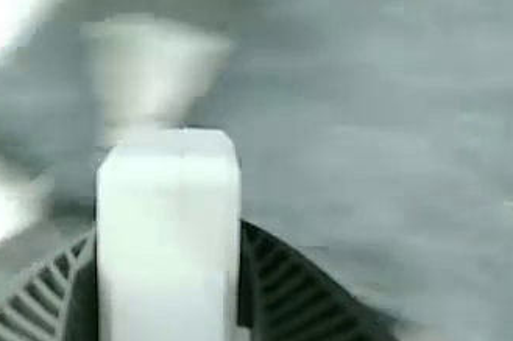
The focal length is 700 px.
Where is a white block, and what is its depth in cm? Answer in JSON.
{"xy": [167, 184], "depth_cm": 10.8}
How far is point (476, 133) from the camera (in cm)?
18.5
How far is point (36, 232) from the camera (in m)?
0.181
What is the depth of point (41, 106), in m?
0.176
